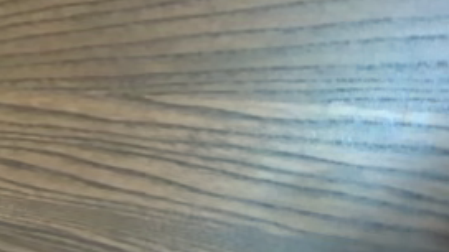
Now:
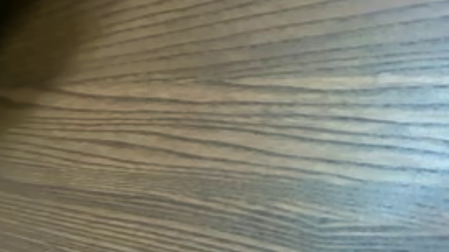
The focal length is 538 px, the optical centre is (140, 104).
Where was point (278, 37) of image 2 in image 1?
[208, 46]
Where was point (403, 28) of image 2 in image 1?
[361, 48]
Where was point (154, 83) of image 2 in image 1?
[58, 92]
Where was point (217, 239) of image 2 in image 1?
out of view
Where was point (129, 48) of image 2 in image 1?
[29, 46]
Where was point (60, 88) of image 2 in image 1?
out of view
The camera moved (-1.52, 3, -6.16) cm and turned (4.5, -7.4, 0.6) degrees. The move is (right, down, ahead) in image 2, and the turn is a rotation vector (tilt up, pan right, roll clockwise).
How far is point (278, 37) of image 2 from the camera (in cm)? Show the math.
Match in image 1: (208, 46)
Lens distortion: small
Without the rotation = (208, 46) rotated by (-4.5, 7.4, -0.6) degrees = (279, 87)
Disparity in y = 87 - 37 = 50 px
Pixels from centre = 87 - 104 = -17 px
Depth = (focal length * move down - pixels from centre * move ahead) / disparity = (538 * 3 - (-17) * (-6.16)) / 50 = (1614 - 104.72) / 50 = 1509.28 / 50 = 30.2 cm
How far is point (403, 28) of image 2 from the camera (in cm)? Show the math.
Match in image 1: (361, 48)
Lens distortion: small
Without the rotation = (361, 48) rotated by (-4.5, 7.4, -0.6) degrees = (445, 85)
Disparity in y = 85 - 28 = 57 px
Pixels from centre = 85 - 104 = -19 px
Depth = (focal length * move down - pixels from centre * move ahead) / disparity = (538 * 3 - (-19) * (-6.16)) / 57 = (1614 - 117.04) / 57 = 1496.96 / 57 = 26.3 cm
